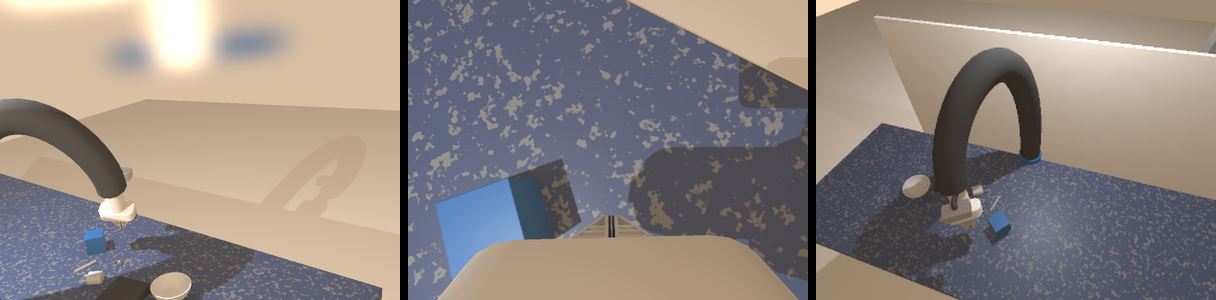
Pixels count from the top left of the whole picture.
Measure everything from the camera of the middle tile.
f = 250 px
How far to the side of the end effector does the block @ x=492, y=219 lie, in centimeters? left: 7.3
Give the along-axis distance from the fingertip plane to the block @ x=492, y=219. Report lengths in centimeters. 1.7
